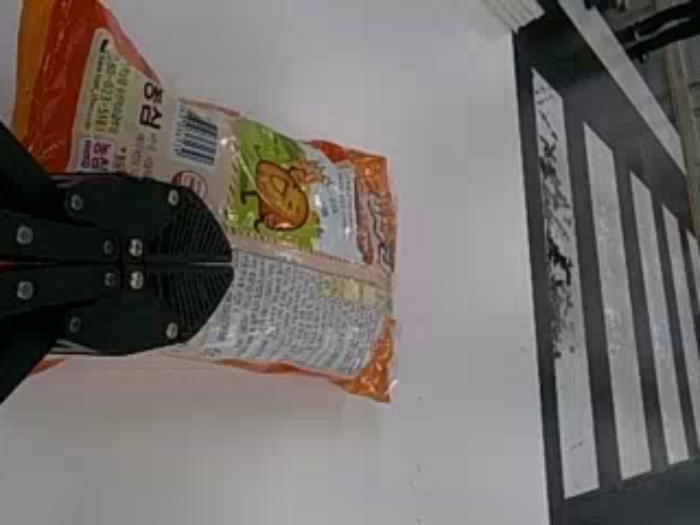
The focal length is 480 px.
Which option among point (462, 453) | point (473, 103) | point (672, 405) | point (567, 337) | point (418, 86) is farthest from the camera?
point (672, 405)

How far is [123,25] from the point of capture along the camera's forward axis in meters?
0.269

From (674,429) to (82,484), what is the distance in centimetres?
414.5

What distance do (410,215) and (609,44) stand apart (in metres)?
4.559

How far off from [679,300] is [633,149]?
1.422 metres

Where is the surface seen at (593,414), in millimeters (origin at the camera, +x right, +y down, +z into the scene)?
(1271, 793, 2393)

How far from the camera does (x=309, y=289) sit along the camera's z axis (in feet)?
0.800

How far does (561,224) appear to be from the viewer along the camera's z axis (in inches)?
99.07

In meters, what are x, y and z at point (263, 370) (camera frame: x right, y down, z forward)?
(-0.045, 0.057, 0.253)

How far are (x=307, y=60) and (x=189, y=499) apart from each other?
304mm

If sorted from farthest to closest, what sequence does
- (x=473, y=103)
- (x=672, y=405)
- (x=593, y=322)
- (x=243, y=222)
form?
1. (x=672, y=405)
2. (x=593, y=322)
3. (x=473, y=103)
4. (x=243, y=222)

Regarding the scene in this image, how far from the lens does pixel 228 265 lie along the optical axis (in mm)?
209

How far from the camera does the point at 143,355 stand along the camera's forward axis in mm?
245

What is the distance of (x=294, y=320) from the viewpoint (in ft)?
0.778

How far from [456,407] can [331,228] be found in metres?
0.237

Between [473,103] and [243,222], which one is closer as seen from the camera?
[243,222]

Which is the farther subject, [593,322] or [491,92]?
[593,322]

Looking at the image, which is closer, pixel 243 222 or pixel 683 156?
pixel 243 222

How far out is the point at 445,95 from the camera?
49.2cm

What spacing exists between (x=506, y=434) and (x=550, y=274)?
2047 millimetres

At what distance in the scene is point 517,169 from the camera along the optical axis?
578 millimetres

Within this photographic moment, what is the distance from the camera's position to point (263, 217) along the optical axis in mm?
227

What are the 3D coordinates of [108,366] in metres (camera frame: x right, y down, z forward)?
(-0.115, 0.050, 0.233)
